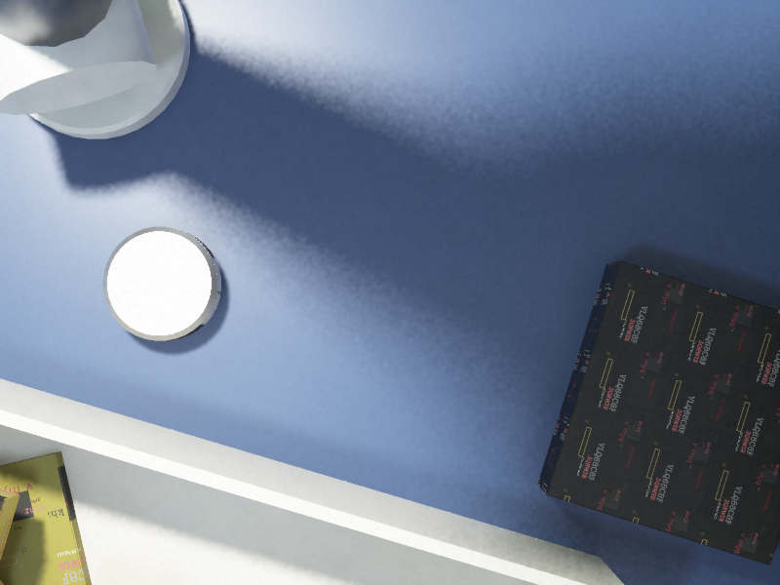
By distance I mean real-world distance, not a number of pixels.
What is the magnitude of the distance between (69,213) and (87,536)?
0.246 metres

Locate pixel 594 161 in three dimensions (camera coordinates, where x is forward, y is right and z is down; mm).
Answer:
(1098, 156, -100)

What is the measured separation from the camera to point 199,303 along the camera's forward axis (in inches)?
41.77

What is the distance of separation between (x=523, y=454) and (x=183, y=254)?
0.975 ft

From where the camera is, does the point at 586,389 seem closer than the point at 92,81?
No

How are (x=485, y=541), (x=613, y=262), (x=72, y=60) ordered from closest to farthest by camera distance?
1. (x=72, y=60)
2. (x=485, y=541)
3. (x=613, y=262)

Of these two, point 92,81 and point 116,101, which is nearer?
point 92,81

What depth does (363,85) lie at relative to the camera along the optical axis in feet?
3.608

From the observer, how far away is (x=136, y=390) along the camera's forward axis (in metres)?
1.095

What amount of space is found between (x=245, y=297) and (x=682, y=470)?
0.350 m

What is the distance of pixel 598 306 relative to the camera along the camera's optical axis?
106.7cm

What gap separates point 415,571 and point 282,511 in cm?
11.1

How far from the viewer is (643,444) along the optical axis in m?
1.025

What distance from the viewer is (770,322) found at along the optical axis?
3.368 ft

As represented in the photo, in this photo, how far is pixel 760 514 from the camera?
102.4cm

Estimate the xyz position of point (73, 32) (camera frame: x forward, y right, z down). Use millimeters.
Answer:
(884, -195, -160)

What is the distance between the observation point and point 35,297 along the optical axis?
1096mm
